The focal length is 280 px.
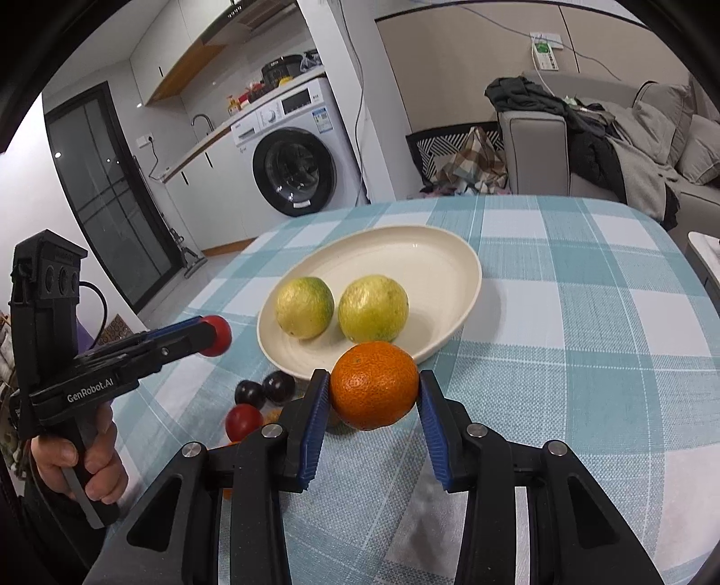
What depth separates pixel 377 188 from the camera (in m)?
1.161

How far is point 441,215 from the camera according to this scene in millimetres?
345

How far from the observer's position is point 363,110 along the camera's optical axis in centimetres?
90.5

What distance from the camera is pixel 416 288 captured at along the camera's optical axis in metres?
0.239

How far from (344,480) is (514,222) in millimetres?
309

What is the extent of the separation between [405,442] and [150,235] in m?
2.534

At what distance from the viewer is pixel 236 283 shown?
15.12 inches

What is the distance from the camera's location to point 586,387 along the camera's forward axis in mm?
127

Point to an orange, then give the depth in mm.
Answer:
(375, 385), 100 mm

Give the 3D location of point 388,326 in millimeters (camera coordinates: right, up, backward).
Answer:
(10, -9, -178)

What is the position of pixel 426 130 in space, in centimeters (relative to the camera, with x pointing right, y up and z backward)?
(29.2, 99.3, -126.0)

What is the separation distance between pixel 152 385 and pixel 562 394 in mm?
414

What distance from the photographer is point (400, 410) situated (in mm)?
103

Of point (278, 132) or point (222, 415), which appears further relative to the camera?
point (278, 132)

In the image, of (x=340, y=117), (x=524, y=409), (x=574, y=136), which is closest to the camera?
(x=524, y=409)

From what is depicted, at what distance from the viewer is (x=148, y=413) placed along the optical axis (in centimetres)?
22.2

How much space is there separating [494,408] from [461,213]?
27.0cm
